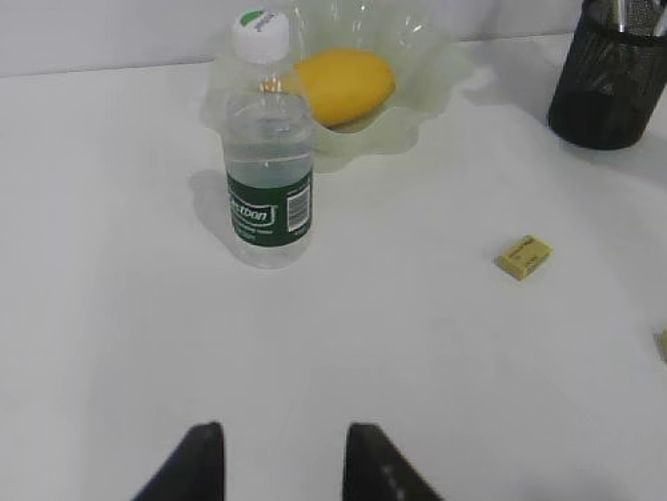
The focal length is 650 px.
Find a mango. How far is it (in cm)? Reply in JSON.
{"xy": [346, 83], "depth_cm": 53.9}
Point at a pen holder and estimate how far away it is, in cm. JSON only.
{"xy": [615, 75], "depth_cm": 50.2}
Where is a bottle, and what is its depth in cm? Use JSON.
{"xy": [268, 160], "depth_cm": 40.1}
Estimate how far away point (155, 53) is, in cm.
65.2
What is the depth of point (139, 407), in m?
0.395
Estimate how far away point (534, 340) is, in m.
0.420
